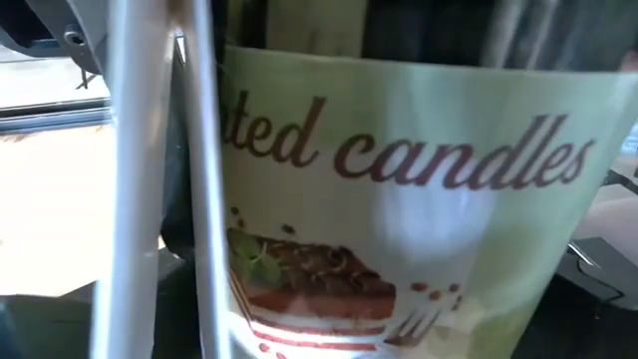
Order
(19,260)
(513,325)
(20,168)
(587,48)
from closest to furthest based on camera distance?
1. (587,48)
2. (513,325)
3. (19,260)
4. (20,168)

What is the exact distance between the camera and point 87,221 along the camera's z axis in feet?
1.068

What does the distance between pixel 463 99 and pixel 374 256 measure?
0.029 metres

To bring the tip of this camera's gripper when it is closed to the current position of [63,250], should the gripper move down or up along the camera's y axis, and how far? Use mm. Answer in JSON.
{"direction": "down", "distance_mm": 44}

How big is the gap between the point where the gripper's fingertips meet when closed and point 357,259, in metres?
0.053

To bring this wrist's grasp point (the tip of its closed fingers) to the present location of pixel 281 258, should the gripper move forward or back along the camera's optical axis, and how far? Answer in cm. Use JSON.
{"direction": "back", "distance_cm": 5.1}

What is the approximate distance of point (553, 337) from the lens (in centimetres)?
6.8

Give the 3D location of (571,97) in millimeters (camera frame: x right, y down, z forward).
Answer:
(37, -13, 47)

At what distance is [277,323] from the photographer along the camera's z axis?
0.064 metres

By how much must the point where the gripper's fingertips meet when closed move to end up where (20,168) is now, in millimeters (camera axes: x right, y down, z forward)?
(-400, -38, 305)

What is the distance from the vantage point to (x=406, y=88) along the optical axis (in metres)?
0.046

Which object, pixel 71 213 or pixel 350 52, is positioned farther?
pixel 71 213

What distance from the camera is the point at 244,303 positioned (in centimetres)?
6.4

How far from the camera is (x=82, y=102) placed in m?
0.542

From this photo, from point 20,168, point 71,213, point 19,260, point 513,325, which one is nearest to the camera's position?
point 513,325

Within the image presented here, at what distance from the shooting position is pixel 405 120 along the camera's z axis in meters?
0.048

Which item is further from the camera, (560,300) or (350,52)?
(560,300)

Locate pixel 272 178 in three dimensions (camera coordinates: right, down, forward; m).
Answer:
(-0.008, -0.001, 0.054)

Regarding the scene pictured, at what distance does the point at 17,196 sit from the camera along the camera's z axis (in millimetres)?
365

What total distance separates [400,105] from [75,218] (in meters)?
0.392

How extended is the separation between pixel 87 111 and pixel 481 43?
62.9cm

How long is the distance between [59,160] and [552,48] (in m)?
0.541

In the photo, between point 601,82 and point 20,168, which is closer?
point 601,82

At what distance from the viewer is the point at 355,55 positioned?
46 millimetres

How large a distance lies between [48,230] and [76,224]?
0.083 feet

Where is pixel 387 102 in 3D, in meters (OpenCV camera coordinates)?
(0.010, -0.012, 0.047)
